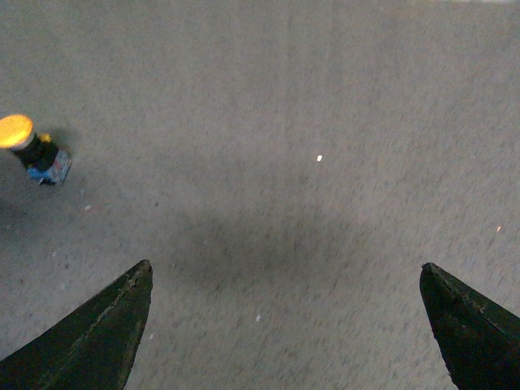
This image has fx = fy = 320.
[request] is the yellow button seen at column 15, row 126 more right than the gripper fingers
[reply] no
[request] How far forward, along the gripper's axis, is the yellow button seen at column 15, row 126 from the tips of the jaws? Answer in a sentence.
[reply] The forward distance from the fingertips along the gripper's axis to the yellow button seen at column 15, row 126 is 20.4 cm.
